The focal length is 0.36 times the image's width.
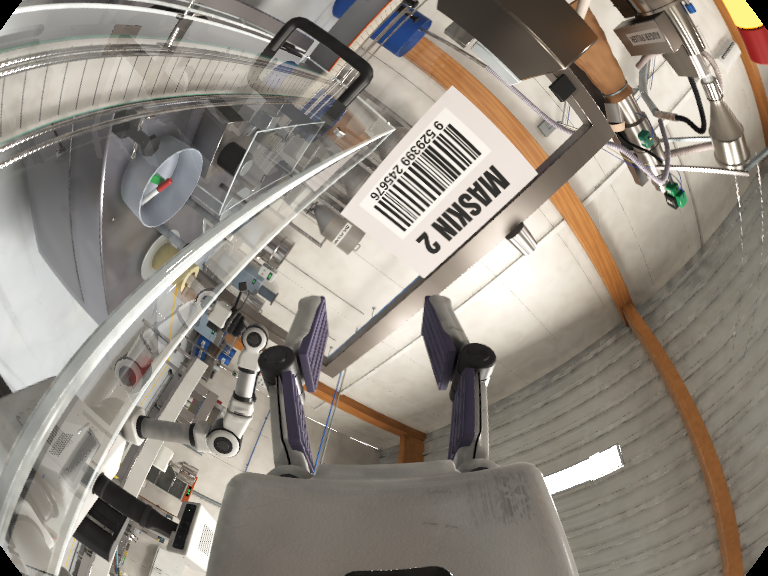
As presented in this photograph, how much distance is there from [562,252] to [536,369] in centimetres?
275.9

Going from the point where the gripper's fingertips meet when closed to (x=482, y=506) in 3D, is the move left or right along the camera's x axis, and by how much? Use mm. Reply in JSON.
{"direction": "right", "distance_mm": 23}

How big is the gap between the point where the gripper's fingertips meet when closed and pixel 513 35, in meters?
0.564

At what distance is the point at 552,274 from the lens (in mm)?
3834

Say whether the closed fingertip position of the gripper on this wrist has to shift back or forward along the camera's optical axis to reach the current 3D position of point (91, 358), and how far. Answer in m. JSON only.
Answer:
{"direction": "back", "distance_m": 0.108}

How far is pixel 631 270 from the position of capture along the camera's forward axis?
11.563 ft

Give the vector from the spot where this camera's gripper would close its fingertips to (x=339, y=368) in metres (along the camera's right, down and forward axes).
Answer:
(-0.214, 0.375, 1.183)

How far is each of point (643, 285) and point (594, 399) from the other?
2.338 m

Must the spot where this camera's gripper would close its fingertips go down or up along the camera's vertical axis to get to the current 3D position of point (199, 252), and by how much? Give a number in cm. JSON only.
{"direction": "up", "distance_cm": 2.9}

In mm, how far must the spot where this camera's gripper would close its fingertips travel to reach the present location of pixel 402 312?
937

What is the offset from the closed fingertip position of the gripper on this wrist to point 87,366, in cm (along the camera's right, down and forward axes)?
(-4.5, -0.7, -10.9)

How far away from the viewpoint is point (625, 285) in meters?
3.455

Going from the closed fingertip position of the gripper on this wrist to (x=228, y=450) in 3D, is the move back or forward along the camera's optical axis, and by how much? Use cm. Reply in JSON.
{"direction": "forward", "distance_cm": 43.6}

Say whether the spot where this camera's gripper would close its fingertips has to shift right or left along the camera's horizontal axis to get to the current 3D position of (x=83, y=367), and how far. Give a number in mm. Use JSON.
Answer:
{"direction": "left", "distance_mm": 45}

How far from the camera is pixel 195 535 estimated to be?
0.320 m

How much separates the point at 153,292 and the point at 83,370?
2.2 centimetres

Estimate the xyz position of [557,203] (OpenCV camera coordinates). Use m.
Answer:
(2.230, -1.086, 2.990)

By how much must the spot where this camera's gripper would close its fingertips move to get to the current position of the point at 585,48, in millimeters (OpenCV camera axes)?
(349, -430, 122)

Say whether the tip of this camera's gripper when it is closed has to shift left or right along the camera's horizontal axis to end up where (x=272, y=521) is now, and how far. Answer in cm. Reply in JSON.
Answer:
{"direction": "left", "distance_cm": 1.7}

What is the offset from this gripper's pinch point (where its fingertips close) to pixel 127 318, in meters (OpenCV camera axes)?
(-0.044, -0.015, -0.099)
